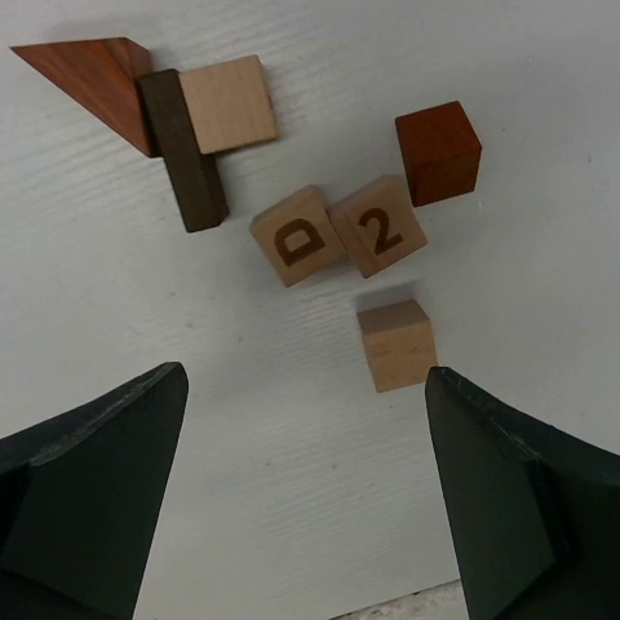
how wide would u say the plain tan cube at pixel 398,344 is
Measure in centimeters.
3.1 centimeters.
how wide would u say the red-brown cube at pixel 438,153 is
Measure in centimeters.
3.2 centimeters.
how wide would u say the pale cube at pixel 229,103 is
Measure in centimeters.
3.1 centimeters.
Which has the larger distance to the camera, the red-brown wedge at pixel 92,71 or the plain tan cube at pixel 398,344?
The plain tan cube.
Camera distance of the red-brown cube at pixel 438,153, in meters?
0.207 meters.
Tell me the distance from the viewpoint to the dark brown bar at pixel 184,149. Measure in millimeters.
189 millimeters.
